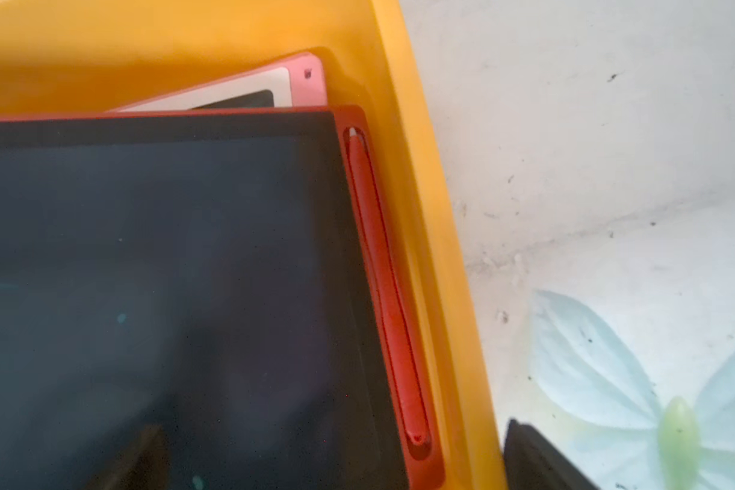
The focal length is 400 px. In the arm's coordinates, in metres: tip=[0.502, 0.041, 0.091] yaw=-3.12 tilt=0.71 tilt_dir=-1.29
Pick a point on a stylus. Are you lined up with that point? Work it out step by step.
Stylus: at (372, 231)
Where the gripper would land if it went straight down: (368, 397)
Error right in the picture ~ 0.000 m
Error up in the picture ~ 0.056 m
Picture right, in the arm's axes = (cos(yaw), sin(yaw)) = (cos(-3.12), sin(-3.12)) = (-1.000, -0.022)
Picture up, in the arm's axes = (-sin(yaw), cos(yaw)) = (0.022, -1.000)
Move = error right * picture right + error up * picture up = 0.000 * (-1.000, -0.022) + 0.056 * (0.022, -1.000) = (0.001, -0.056) m
Goal = tip + move = (0.502, 0.041) + (0.001, -0.056) = (0.503, -0.015) m
Distance to move = sqrt(0.001**2 + (-0.056)**2) = 0.056 m
Lined up (within 0.02 m)? 0.056 >= 0.02, so no
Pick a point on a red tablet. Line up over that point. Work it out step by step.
Red tablet: at (39, 286)
Where the gripper would land if it went straight down: (368, 397)
Error right in the picture ~ -0.094 m
Error up in the picture ~ 0.033 m
Picture right, in the arm's axes = (cos(yaw), sin(yaw)) = (cos(-3.12), sin(-3.12)) = (-1.000, -0.022)
Picture up, in the arm's axes = (-sin(yaw), cos(yaw)) = (0.022, -1.000)
Move = error right * picture right + error up * picture up = -0.094 * (-1.000, -0.022) + 0.033 * (0.022, -1.000) = (0.095, -0.031) m
Goal = tip + move = (0.502, 0.041) + (0.095, -0.031) = (0.597, 0.010) m
Distance to move = sqrt(0.095**2 + (-0.031)**2) = 0.100 m
Lined up to begin with (within 0.02 m)? 0.100 >= 0.02, so no
